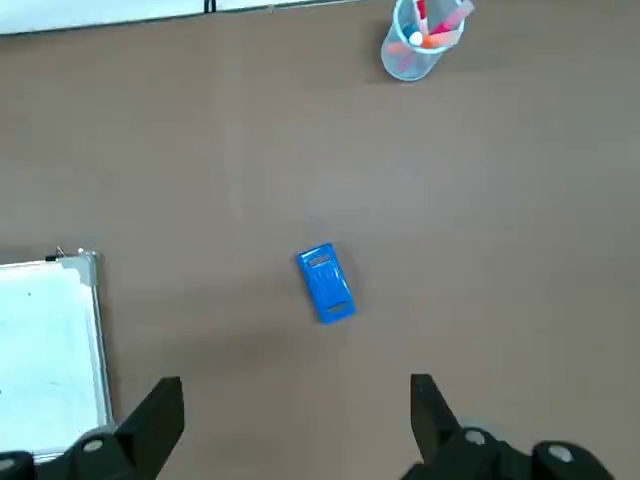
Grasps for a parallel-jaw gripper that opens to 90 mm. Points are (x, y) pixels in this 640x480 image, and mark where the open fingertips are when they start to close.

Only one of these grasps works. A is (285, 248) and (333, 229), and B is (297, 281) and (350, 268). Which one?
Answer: B

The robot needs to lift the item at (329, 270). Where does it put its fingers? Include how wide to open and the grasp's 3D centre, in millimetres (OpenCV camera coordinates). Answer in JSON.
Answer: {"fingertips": [[303, 291], [350, 272]], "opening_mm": 74, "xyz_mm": [8, 59, 566]}

